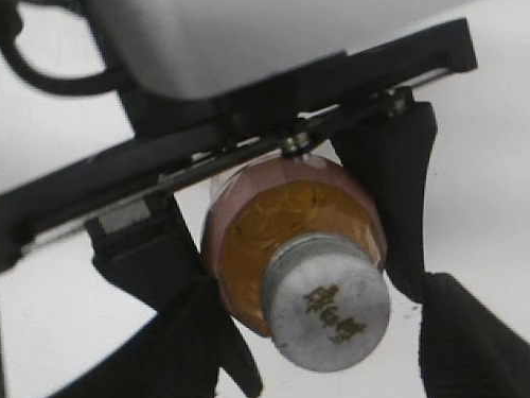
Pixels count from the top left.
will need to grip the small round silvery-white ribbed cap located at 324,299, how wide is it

That'd be about 2.7 cm.

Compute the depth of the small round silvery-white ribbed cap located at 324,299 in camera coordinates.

It's about 11.5 cm away.

